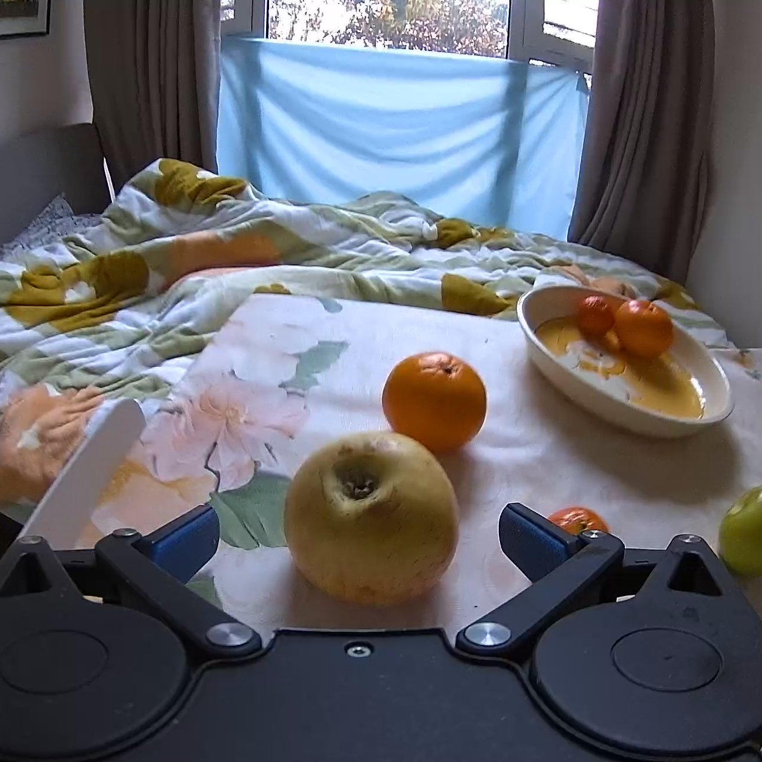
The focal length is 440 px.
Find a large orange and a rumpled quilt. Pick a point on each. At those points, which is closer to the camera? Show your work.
Large orange: at (434, 400), depth ≈ 21.8 cm
Rumpled quilt: at (123, 281), depth ≈ 78.3 cm
Compare the depths: 21.8 < 78.3
Closer: large orange
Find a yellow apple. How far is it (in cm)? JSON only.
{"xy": [370, 518], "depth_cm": 14.4}
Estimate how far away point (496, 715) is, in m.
0.04
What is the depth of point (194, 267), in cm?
80.9
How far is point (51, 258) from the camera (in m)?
0.74
